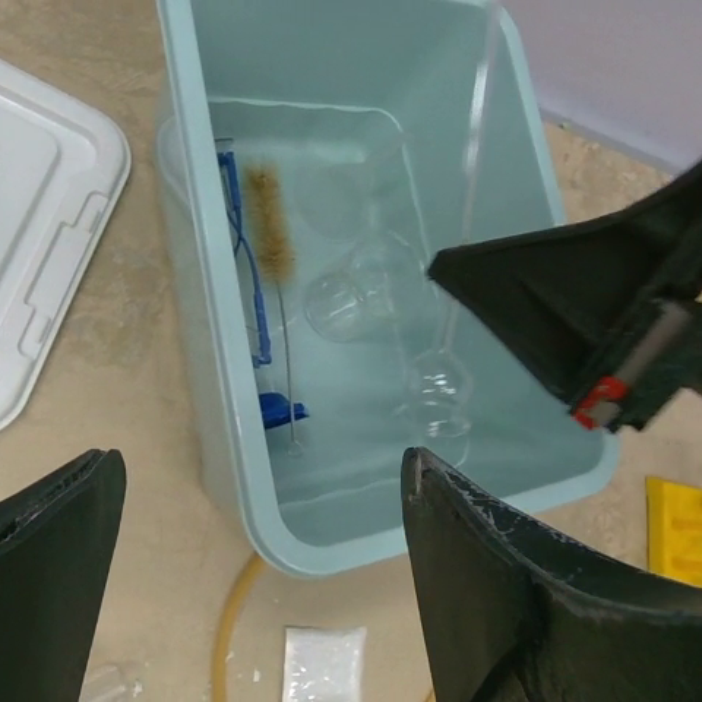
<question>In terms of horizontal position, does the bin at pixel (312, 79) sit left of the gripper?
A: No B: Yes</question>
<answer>A: No</answer>
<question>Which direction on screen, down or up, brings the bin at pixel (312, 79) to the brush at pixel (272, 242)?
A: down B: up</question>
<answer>A: down</answer>
